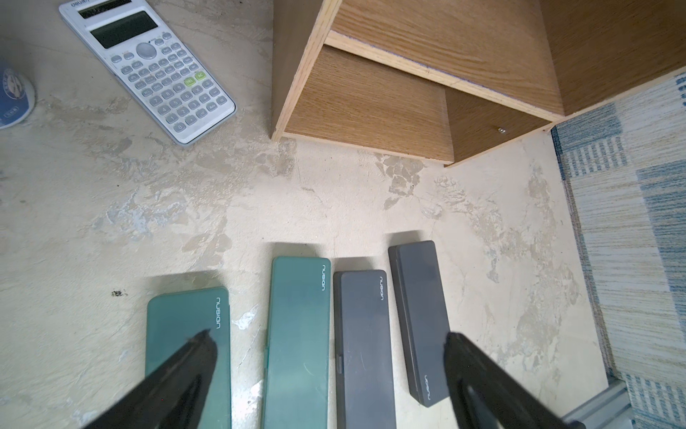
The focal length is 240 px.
Input: I want to know how far the white calculator at <149, 70> is from the camera.
1. 25.5cm 2. 114.4cm 3. 242.4cm 4. 54.0cm
Output: 1
Input: The white calculator at <149, 70> relative to the end effector axis, up/down, as seen from the wrist camera?
1. up by 9.5cm 2. down by 9.5cm
Output: 1
Input: Left or right of the claw is the white calculator at <149, 70>?
1. left 2. right
Output: 1
